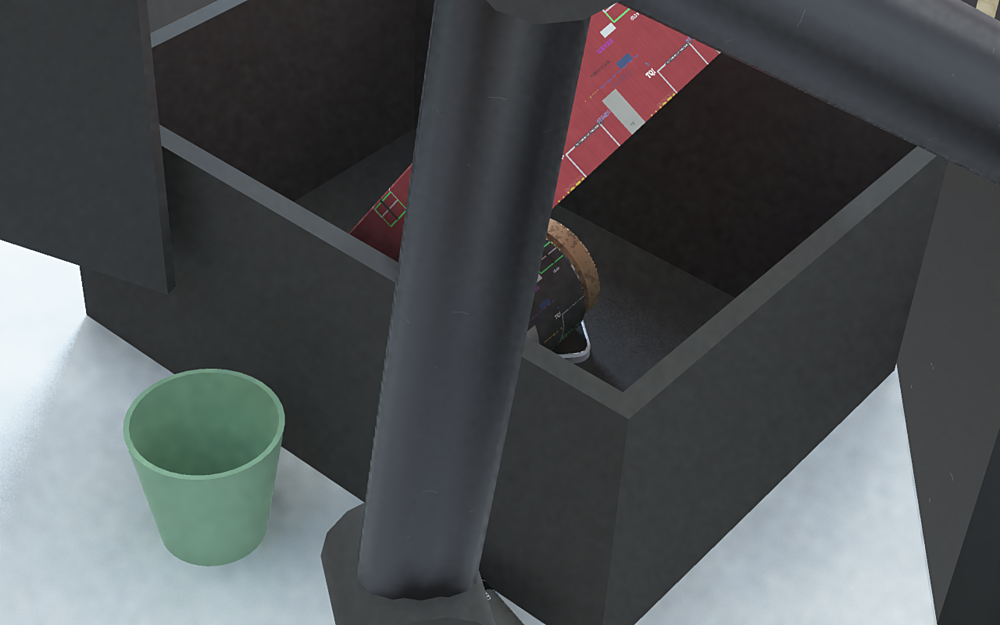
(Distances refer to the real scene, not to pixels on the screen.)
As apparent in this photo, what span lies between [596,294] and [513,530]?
202mm

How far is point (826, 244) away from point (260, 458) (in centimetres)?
30.6

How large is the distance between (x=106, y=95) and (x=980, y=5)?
1812mm

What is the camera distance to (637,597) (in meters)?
0.883

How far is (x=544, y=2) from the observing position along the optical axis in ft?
1.515

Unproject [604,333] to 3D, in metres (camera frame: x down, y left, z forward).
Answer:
(0.013, -0.065, 1.071)

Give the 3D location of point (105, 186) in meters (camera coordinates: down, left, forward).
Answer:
(-0.066, 0.207, 0.905)

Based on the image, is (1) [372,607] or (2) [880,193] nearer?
(1) [372,607]

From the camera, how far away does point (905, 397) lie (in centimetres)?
200.3

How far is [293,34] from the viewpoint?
1.083 meters

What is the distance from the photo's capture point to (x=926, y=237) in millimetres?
990

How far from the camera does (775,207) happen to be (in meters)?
1.044

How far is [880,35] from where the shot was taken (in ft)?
1.635

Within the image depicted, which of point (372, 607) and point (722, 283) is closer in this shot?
point (372, 607)

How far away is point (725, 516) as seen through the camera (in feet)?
3.068

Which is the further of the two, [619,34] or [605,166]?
[605,166]

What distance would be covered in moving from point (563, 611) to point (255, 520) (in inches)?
6.64
